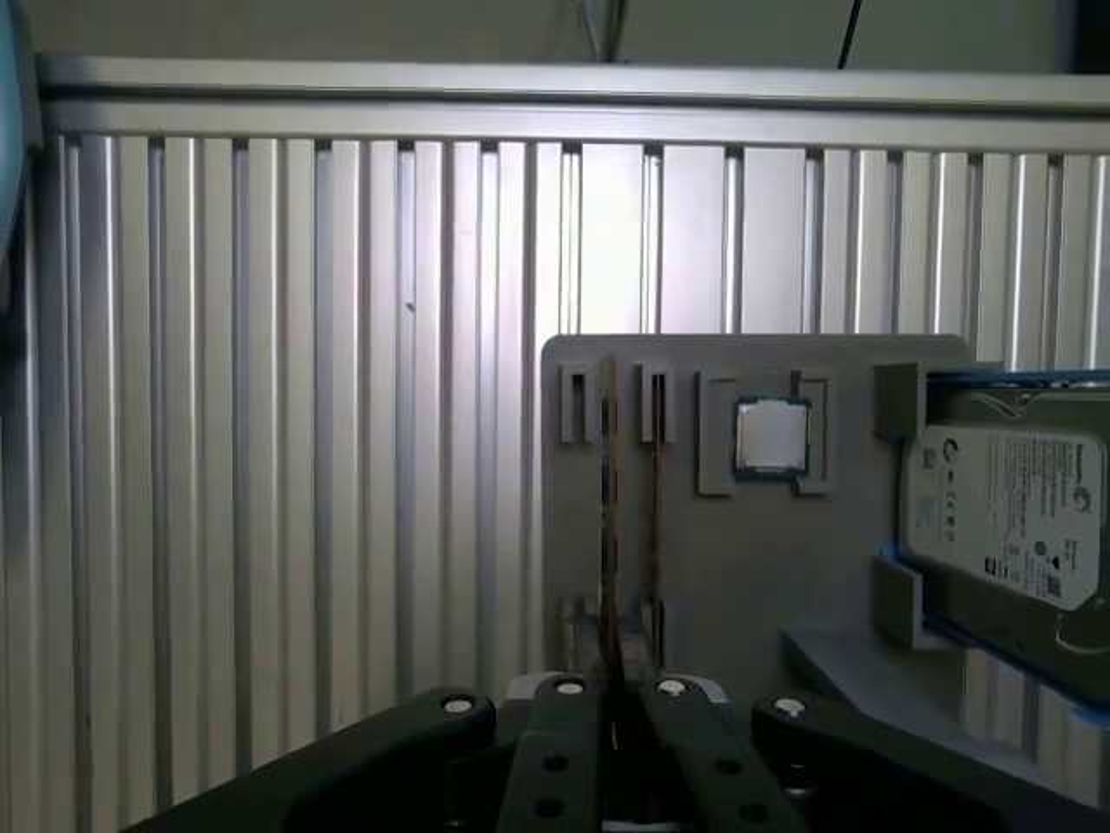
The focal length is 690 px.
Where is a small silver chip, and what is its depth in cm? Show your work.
Location: (767, 438)
Edges: (772, 398), (772, 472)
Apparent size = 472 − 398 = 74 px
Physical size ≈ 3.4 cm
Depth = focal length × physical size / apparent size = 690 × 3.4 / 74 = 31.7 cm
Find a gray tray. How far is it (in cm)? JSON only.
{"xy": [763, 592], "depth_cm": 32.7}
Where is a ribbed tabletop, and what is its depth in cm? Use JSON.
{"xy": [262, 434], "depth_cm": 33.1}
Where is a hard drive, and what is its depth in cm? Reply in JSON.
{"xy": [1017, 511], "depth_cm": 24.2}
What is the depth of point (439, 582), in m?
0.335
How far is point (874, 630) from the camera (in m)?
0.328
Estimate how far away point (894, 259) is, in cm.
33.0
